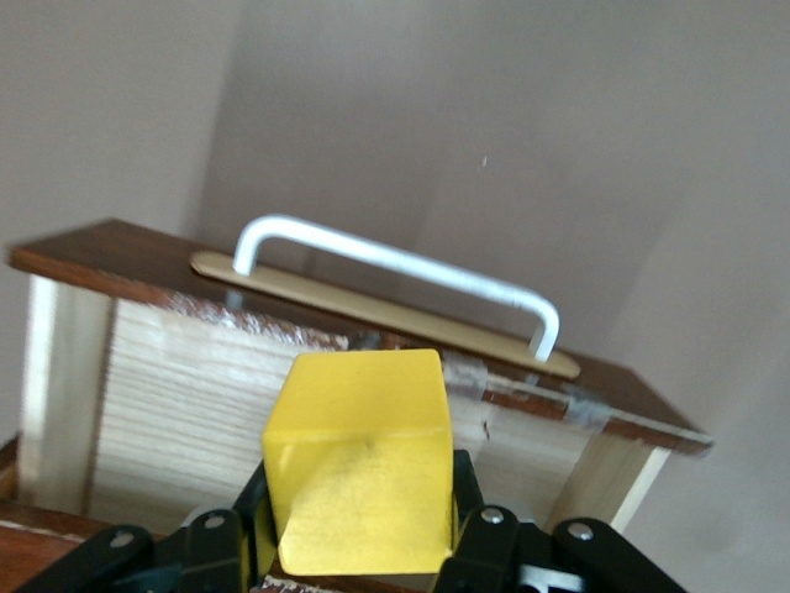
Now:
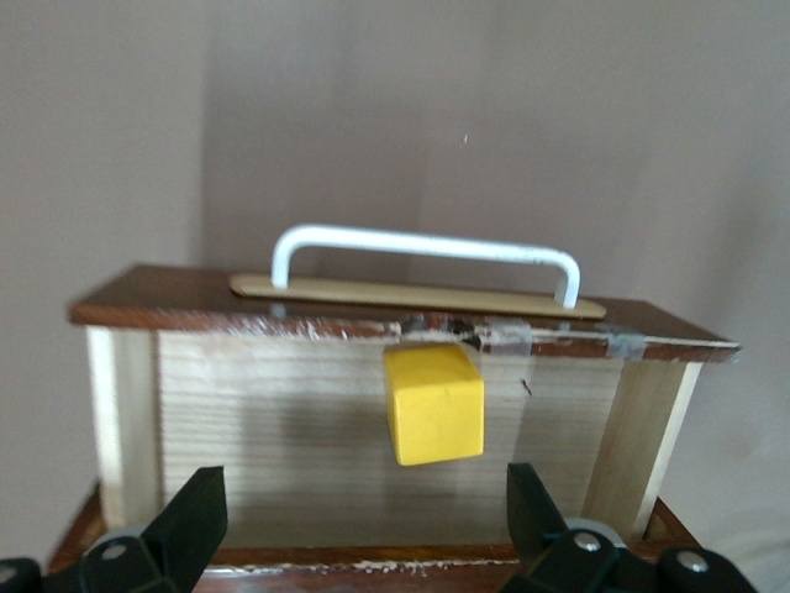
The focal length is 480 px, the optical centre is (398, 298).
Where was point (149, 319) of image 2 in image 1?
[91, 279]
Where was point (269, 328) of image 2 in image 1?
[207, 312]
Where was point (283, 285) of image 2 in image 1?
[244, 273]
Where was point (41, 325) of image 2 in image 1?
hidden
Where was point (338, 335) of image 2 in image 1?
[281, 335]
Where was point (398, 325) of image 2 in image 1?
[345, 339]
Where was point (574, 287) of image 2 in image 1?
[550, 339]
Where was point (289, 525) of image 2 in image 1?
hidden
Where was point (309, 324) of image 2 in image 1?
[250, 317]
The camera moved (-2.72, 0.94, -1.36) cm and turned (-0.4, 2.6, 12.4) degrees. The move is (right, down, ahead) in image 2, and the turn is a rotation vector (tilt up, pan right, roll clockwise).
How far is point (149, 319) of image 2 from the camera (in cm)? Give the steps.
In image 1: (91, 279)
Lens distortion: small
Corrected for the turn = (91, 279) rotated by (0.4, -2.6, -12.4) degrees = (62, 346)
Parallax in x = 62 − 149 = -87 px
Pixels from centre = 62 − 398 = -336 px
Depth = (focal length × move right − pixels from centre × move ahead) ÷ parallax = (480 × (-2.72) − (-336) × (-1.36)) ÷ (-87) = (-1305.6 − 456.96) ÷ (-87) = -1762.56 ÷ (-87) = 20.3 cm
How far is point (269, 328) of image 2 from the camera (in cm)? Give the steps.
In image 1: (207, 312)
Lens distortion: small
Corrected for the turn = (207, 312) rotated by (0.4, -2.6, -12.4) degrees = (189, 353)
Parallax in x = 189 − 269 = -80 px
Pixels from centre = 189 − 398 = -209 px
Depth = (focal length × move right − pixels from centre × move ahead) ÷ parallax = (480 × (-2.72) − (-209) × (-1.36)) ÷ (-80) = (-1305.6 − 284.24) ÷ (-80) = -1589.84 ÷ (-80) = 19.9 cm
